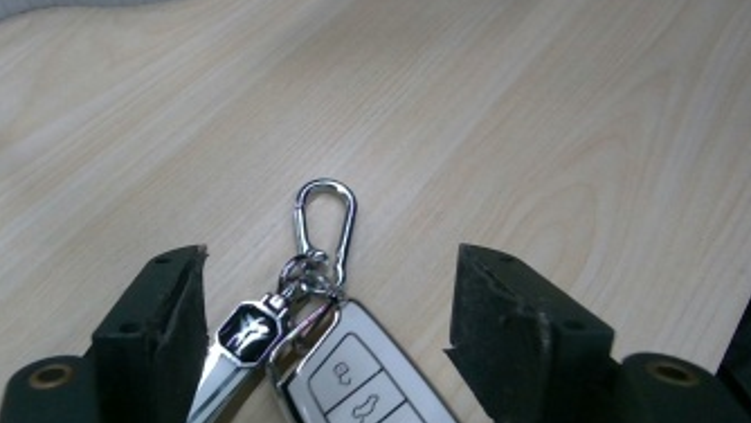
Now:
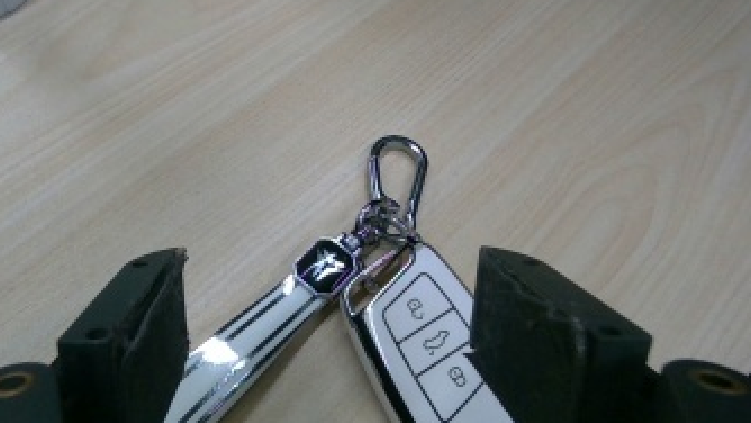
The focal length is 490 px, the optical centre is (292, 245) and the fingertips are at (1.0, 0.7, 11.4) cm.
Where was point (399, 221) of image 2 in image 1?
[324, 279]
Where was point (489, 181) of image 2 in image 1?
[423, 217]
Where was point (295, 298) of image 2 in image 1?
[219, 371]
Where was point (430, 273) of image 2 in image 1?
[357, 332]
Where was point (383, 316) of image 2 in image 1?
[309, 384]
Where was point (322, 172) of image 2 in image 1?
[248, 225]
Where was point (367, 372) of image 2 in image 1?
out of view
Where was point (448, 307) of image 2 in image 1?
[377, 368]
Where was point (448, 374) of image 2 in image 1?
out of view
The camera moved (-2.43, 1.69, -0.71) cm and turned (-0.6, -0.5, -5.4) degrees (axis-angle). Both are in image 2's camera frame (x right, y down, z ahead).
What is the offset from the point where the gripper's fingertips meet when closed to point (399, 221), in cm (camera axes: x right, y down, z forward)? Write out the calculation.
Match in image 1: (324, 279)
Lens distortion: small
With the camera's turn undone = (324, 279) rotated by (0.6, 0.5, 5.4) degrees = (325, 277)
Shift in x = 325 - 399 = -74 px
Pixels from centre = 325 - 292 = 33 px
Depth = (focal length * move right - pixels from centre * move ahead) / shift = (490 * (-2.43) - 33 * (-0.71)) / (-74) = (-1190.7 - (-23.43)) / (-74) = -1167.27 / (-74) = 15.8 cm
Right of the camera = (x - centre x) * depth / focal length = (399 - 292) * 15.8 / 490 = 3.5 cm
Down from the camera = (y - centre y) * depth / focal length = (221 - 245) * 15.8 / 490 = -0.8 cm
Offset = (right, down, depth) - fingertips = (3.5, -0.8, 15.8) - (1.0, 0.7, 11.4) = (2.5, -1.5, 4.4) cm
If I closed now, would that point be between the fingertips? no
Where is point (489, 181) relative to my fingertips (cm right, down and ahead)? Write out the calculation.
Match in image 1: (423, 217)
Lens distortion: small
With the camera's turn undone = (423, 217) rotated by (0.6, 0.5, 5.4) degrees = (430, 224)
Shift in x = 430 - 489 = -59 px
Pixels from centre = 430 - 292 = 138 px
Depth = (focal length * move right - pixels from centre * move ahead) / shift = (490 * (-2.43) - 138 * (-0.71)) / (-59) = (-1190.7 - (-97.98)) / (-59) = -1092.72 / (-59) = 18.5 cm
Right of the camera = (x - centre x) * depth / focal length = (489 - 292) * 18.5 / 490 = 7.4 cm
Down from the camera = (y - centre y) * depth / focal length = (181 - 245) * 18.5 / 490 = -2.4 cm
Offset = (right, down, depth) - fingertips = (7.4, -2.4, 18.5) - (1.0, 0.7, 11.4) = (6.4, -3.1, 7.1) cm
If I closed now, would that point be between the fingertips? no
